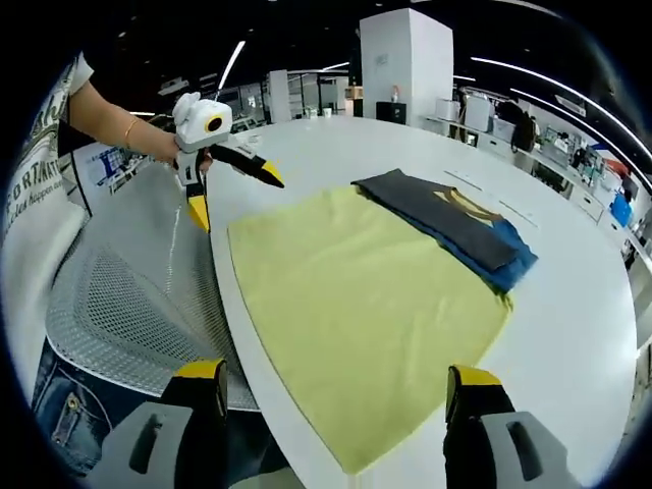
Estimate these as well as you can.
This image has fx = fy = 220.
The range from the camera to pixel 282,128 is 113.9 centimeters.
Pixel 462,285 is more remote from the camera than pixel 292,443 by 9.8 centimeters.
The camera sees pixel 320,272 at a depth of 24.3 centimeters.
